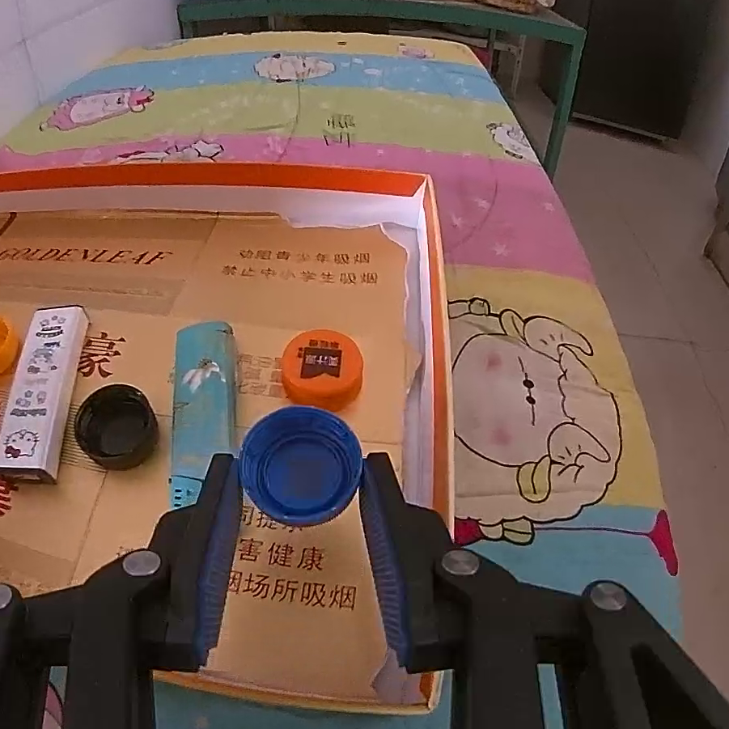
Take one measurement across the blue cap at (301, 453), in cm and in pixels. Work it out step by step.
Actual size ≈ 3.0 cm
Endpoints: (290, 524), (309, 408)
Size in pixels = sqrt((309 - 290)^2 + (524 - 408)^2) = 118 px
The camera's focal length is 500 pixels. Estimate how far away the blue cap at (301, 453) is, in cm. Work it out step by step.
Distance from the camera = focal length * actual size / size in pixels = 500 * 3.0 / 118 = 12.7 cm
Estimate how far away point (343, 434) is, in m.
0.125
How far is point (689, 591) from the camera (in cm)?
53.3
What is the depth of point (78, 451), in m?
0.169
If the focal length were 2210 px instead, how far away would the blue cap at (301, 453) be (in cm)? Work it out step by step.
Distance from the camera = focal length * actual size / size in pixels = 2210 * 3.0 / 118 = 56.2 cm
